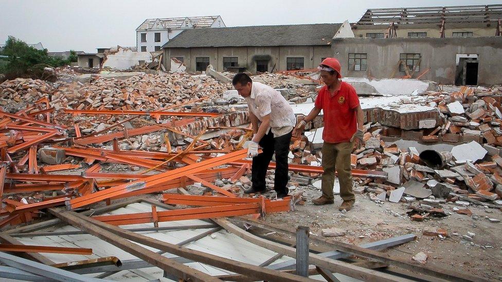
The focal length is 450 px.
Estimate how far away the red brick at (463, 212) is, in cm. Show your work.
Edge pixels: (455, 212), (471, 212)
Real span ≈ 19.1 cm
Span in the image = 471 - 455 = 16 px
Depth = focal length × real span / span in the image = 450 × 19.1 / 16 = 537.2 cm
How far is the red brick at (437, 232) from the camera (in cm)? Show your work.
Edge pixels: (422, 231), (448, 232)
Real span ≈ 26.4 cm
Span in the image = √((448 - 422)² + (232 - 231)²) = 26 px
Depth = focal length × real span / span in the image = 450 × 26.4 / 26 = 456.9 cm
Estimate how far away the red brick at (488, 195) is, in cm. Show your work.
Edge pixels: (476, 191), (498, 198)
Real span ≈ 30.5 cm
Span in the image = √((498 - 476)² + (198 - 191)²) = 23 px
Depth = focal length × real span / span in the image = 450 × 30.5 / 23 = 596.7 cm
